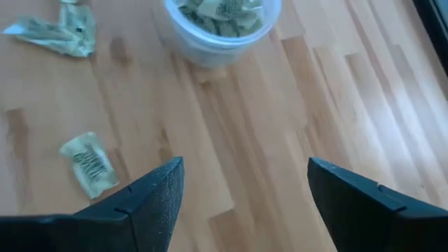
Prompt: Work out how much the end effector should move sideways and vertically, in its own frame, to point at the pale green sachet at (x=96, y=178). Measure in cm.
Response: Left by 13.6 cm and down by 6.6 cm

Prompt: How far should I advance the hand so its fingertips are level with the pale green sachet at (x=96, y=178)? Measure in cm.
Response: 8.9 cm

